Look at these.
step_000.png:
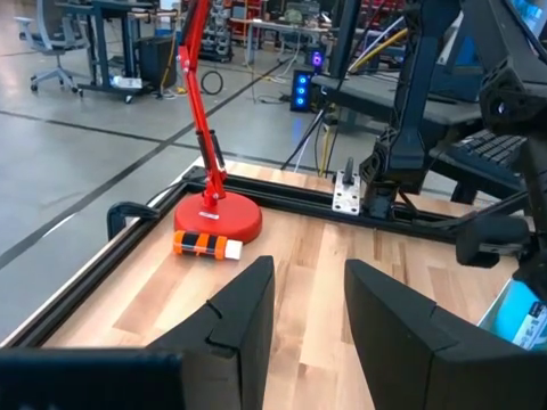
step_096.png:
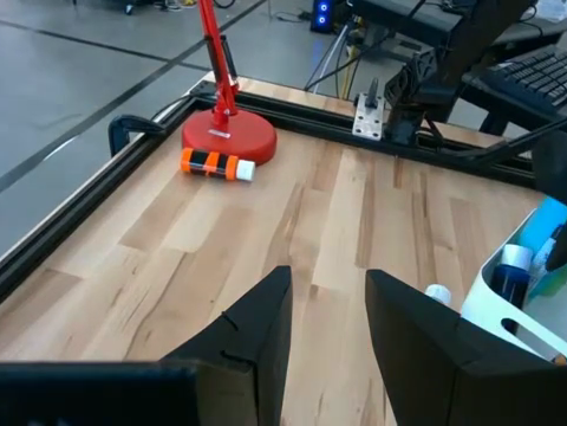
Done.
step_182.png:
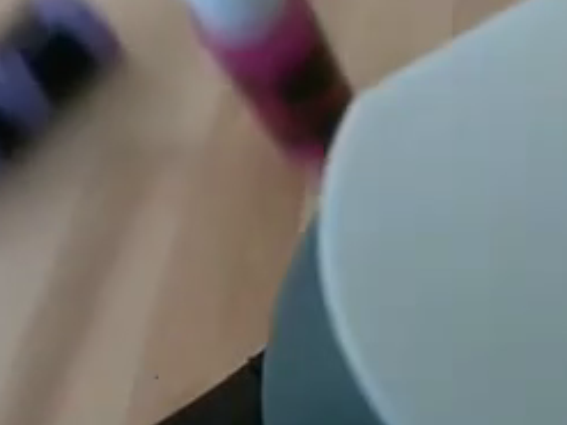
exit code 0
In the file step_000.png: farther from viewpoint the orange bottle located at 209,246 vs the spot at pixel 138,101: the spot at pixel 138,101
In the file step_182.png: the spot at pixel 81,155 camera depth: 0.31 m
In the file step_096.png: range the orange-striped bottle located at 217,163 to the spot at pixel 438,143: 0.39 m
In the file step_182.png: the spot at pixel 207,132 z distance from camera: 0.29 m
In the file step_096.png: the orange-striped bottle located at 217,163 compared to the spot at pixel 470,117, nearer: the orange-striped bottle located at 217,163
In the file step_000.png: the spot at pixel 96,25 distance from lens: 3.52 m
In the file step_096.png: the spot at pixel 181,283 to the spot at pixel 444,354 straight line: 0.37 m
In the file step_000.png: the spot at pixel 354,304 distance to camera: 0.09 m
